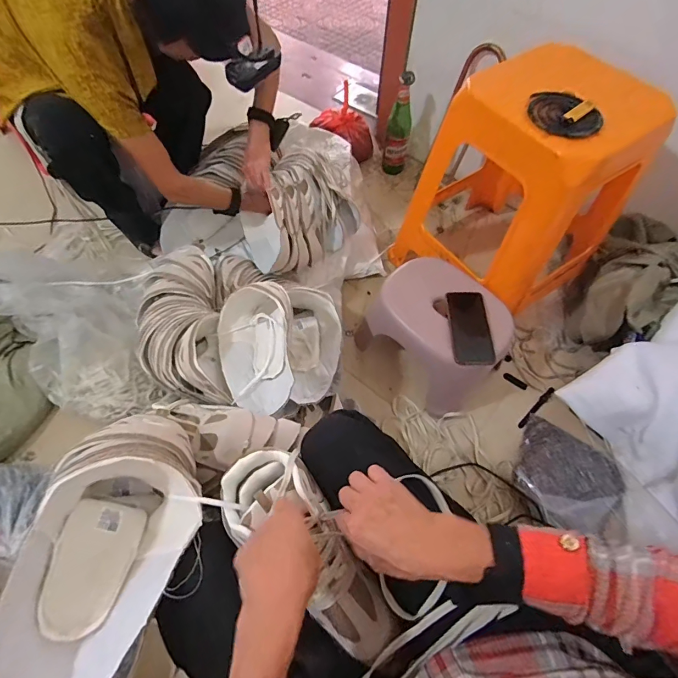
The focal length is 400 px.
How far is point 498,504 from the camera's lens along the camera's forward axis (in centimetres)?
83.5

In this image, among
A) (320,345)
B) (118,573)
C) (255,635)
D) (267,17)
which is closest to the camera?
(255,635)

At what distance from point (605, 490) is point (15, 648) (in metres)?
0.956

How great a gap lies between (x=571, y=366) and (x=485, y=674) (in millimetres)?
835

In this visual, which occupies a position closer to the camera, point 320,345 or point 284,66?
point 320,345

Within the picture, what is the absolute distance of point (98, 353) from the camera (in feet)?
2.923

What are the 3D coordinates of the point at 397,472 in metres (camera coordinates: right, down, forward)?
(0.075, 0.171, 0.524)

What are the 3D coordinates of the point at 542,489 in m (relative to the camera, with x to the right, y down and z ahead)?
(0.392, 0.291, 0.795)

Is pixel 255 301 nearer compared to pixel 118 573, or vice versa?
pixel 118 573

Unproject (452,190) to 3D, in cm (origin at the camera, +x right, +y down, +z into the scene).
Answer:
(35.0, -45.9, 125.5)

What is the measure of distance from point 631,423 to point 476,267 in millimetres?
511

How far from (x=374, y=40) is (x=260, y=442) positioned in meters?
1.978

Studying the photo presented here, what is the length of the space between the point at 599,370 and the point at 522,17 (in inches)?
34.82

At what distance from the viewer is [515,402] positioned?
0.956 metres

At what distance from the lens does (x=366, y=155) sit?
4.365 feet

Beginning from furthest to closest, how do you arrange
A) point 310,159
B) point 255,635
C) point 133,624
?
point 310,159 → point 133,624 → point 255,635

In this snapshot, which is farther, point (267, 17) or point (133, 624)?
point (267, 17)

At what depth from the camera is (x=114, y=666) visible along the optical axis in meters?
0.380

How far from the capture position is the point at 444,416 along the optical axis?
92.1 centimetres

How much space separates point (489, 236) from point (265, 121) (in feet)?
2.272

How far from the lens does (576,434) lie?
0.959m

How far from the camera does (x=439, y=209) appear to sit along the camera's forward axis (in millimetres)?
1250

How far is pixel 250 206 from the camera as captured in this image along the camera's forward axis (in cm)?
102.7
